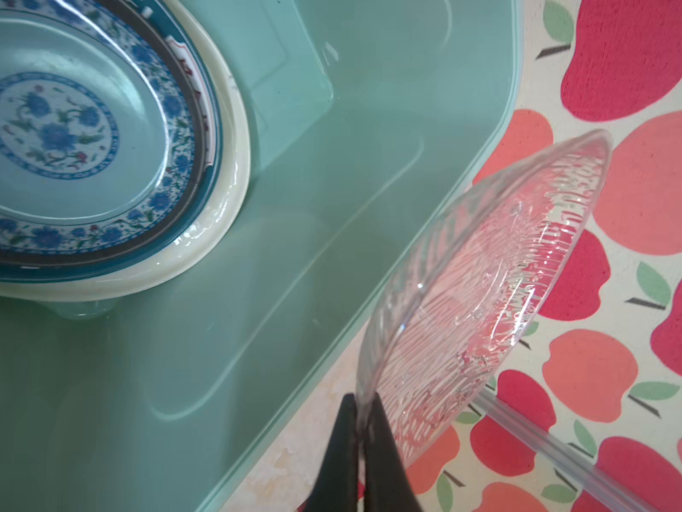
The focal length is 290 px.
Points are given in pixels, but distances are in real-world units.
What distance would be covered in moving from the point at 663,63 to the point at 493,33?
1.212ft

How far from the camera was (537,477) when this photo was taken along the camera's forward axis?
2.104ft

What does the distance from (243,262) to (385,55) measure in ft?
0.696

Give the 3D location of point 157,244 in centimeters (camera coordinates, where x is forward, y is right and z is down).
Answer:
(21.1, -13.0, -0.8)

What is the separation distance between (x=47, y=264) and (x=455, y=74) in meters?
0.302

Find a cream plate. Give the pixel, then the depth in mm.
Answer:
[229, 199], 234 mm

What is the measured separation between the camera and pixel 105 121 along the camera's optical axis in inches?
7.20

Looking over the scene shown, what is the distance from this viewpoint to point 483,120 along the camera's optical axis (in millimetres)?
226

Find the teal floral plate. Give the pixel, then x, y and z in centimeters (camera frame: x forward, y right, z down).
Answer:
(47,120), at (16.9, -16.5, -7.2)

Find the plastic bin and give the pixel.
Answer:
(299,289)

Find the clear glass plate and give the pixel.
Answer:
(477, 289)

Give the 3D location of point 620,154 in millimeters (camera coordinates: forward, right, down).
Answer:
(405, 423, -143)

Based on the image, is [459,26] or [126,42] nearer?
[126,42]

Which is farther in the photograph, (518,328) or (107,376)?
(107,376)

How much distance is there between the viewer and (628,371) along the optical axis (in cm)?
47.0

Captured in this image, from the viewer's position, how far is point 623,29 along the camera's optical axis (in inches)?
14.16

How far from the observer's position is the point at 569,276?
1.637 feet

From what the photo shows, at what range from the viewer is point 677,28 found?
326 mm

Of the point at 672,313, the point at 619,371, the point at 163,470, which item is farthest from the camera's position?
the point at 619,371

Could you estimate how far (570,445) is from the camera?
1.869 ft

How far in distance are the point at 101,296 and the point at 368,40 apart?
0.285 m
